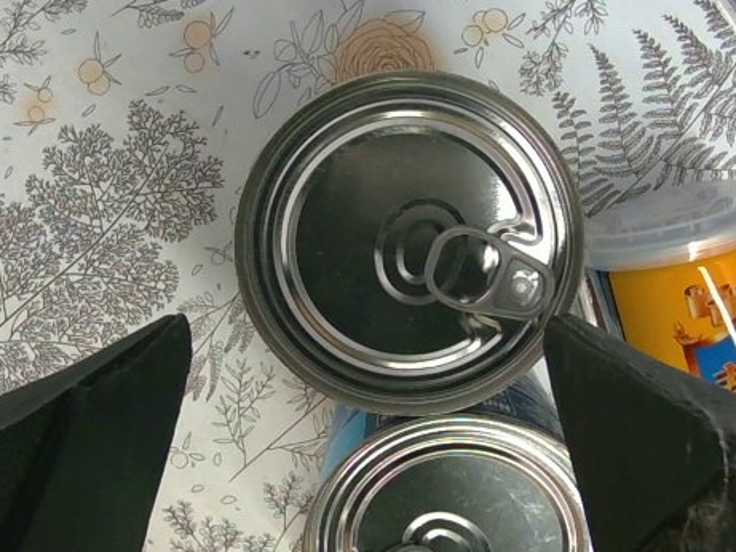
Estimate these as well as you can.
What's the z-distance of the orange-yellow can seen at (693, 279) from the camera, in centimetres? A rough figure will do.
The depth is 20 centimetres.

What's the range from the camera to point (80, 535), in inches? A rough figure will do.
It's roughly 4 inches from the lens.

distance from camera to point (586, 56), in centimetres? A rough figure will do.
The depth is 24 centimetres.

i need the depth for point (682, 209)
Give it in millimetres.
The camera is 212 millimetres from point (682, 209).

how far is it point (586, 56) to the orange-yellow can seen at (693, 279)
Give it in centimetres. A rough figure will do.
Close to 10 centimetres.

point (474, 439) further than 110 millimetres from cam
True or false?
True.

